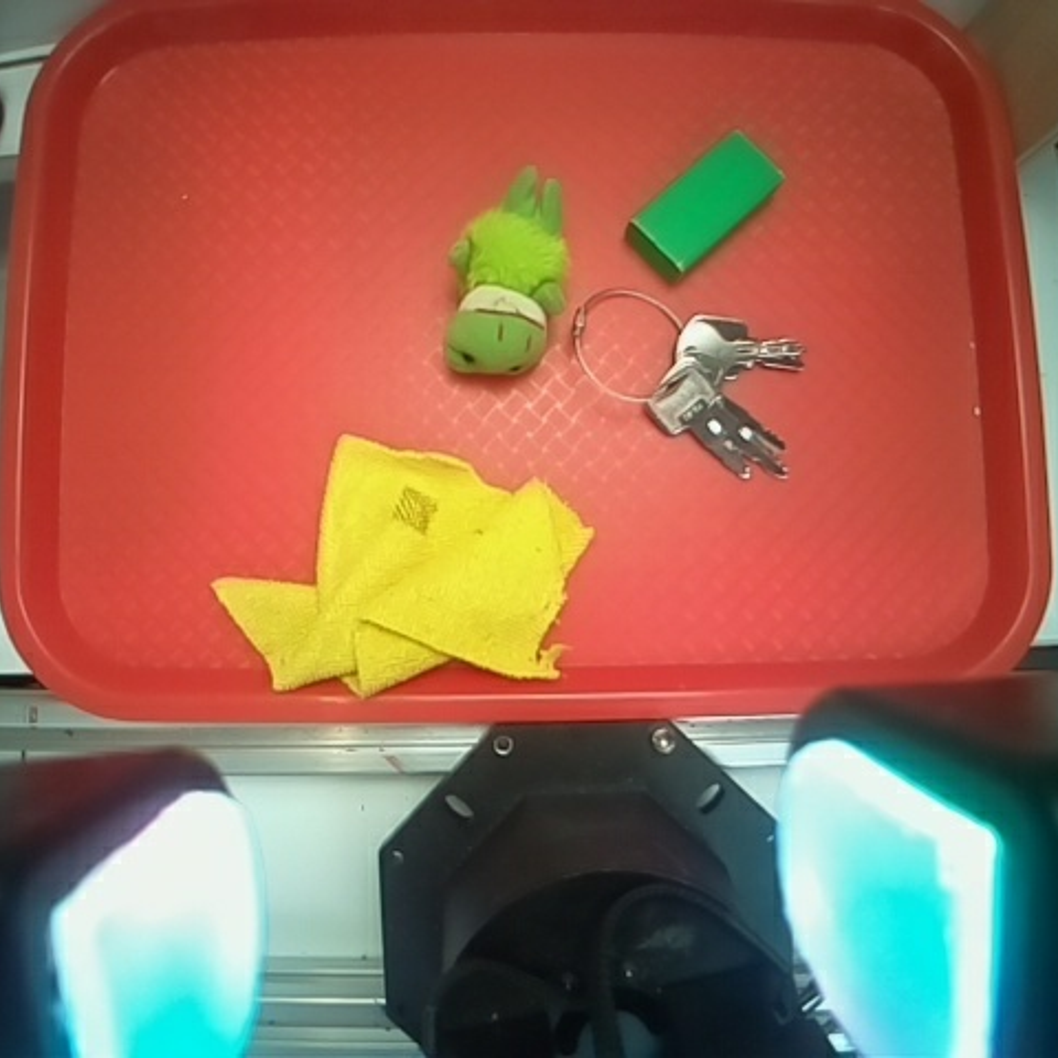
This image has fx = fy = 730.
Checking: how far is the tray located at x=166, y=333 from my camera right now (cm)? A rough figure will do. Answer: about 29 centimeters
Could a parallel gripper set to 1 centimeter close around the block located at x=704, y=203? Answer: no
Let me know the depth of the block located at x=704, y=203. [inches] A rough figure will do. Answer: about 11 inches
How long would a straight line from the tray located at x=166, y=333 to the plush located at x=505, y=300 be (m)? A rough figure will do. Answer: about 0.14 meters
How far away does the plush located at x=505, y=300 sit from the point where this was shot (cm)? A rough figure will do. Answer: about 26 centimeters
